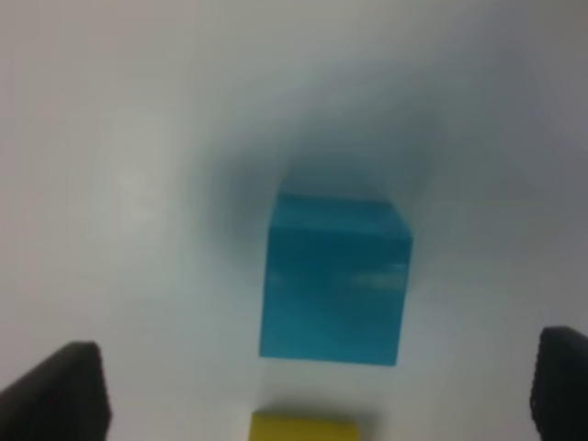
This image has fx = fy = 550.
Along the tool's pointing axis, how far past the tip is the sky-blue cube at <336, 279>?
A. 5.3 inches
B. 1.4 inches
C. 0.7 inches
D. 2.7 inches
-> B
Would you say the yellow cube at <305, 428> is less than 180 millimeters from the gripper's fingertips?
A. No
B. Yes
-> B
